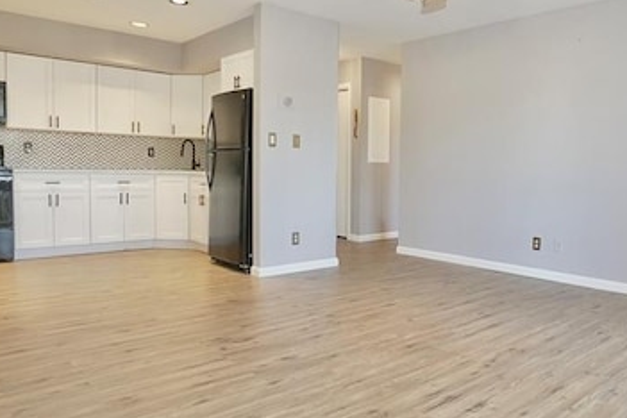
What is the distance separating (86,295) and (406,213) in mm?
3484

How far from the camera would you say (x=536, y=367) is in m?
2.66

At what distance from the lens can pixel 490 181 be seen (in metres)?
5.28

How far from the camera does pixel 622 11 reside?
411 centimetres

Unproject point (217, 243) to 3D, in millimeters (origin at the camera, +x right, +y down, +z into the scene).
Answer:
(-979, 365, 5755)

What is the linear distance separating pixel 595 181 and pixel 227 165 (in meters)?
3.57

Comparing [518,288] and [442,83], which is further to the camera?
[442,83]

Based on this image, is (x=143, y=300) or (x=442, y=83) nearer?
(x=143, y=300)

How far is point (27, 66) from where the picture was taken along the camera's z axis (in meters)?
6.10

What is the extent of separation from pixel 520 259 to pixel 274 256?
247 centimetres

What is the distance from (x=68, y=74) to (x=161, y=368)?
4.57m

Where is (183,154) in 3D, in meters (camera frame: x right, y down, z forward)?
(-1.66, -0.73, 7.22)

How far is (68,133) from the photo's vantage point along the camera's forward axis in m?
6.59

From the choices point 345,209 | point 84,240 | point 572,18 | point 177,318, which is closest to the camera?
point 177,318

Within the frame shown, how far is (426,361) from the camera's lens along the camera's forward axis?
9.21ft

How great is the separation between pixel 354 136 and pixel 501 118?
2659 mm

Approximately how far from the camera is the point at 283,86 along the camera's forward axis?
5097 mm

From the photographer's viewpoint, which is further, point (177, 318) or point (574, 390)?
point (177, 318)

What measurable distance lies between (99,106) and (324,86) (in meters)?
2.80

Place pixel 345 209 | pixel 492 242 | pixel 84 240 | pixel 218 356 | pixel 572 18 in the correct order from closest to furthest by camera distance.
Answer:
pixel 218 356 → pixel 572 18 → pixel 492 242 → pixel 84 240 → pixel 345 209

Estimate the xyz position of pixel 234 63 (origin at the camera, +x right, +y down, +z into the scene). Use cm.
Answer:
(-77, -151, 556)

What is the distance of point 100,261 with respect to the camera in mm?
6081

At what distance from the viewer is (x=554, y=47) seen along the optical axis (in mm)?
4627
